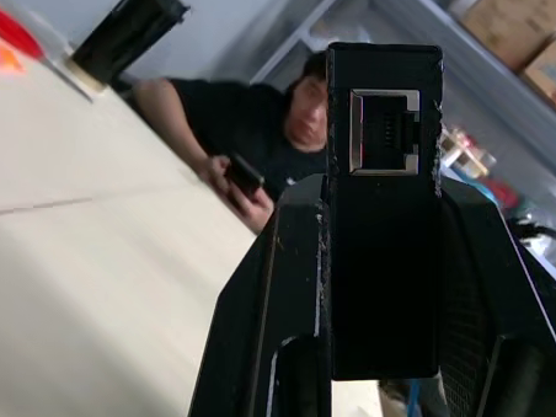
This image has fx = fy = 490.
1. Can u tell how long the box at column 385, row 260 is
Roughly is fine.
about 0.06 m
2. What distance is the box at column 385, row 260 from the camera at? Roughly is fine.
about 0.08 m
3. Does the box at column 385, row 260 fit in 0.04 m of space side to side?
yep
